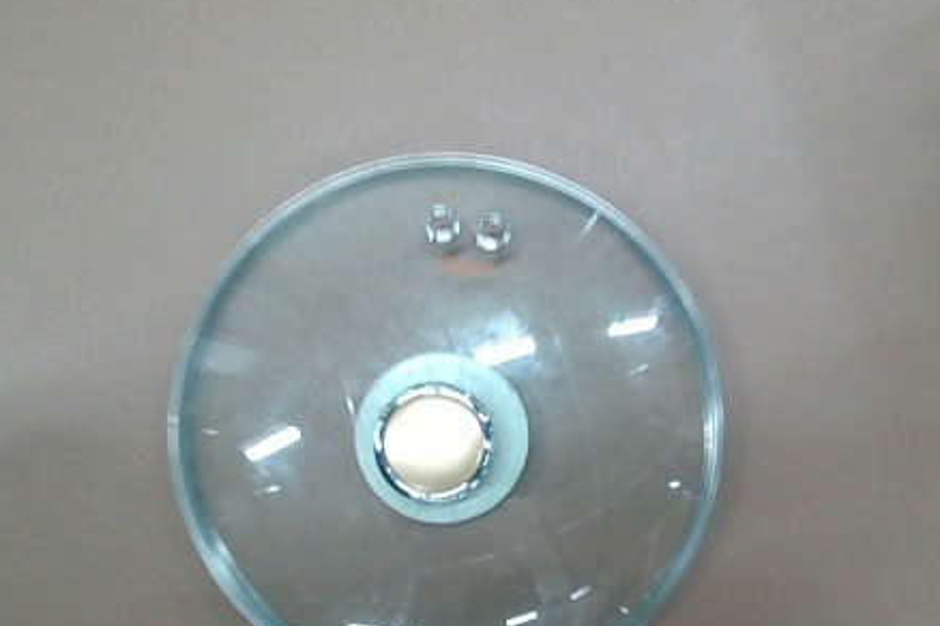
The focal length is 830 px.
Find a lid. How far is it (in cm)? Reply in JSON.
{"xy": [449, 412], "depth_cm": 31.9}
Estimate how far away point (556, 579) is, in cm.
37.3
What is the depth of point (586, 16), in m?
0.366
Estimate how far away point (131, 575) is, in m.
0.369
